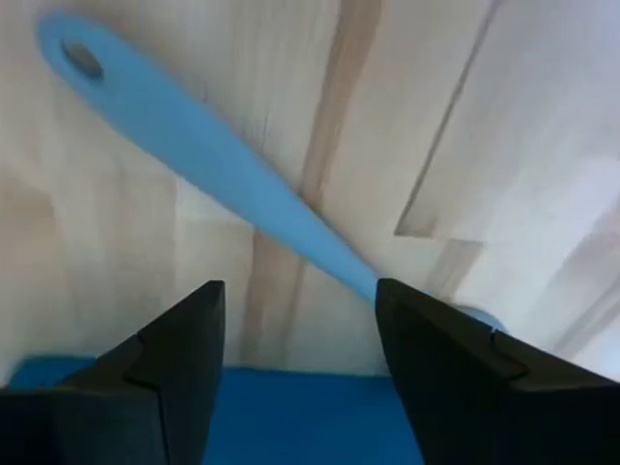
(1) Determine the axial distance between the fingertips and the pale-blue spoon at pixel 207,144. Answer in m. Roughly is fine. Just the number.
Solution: 0.04
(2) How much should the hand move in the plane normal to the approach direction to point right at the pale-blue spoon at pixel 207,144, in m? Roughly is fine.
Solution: 0.03 left; 0.03 up
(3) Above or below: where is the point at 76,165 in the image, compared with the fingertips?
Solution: above
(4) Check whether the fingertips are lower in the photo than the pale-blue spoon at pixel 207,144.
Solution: yes
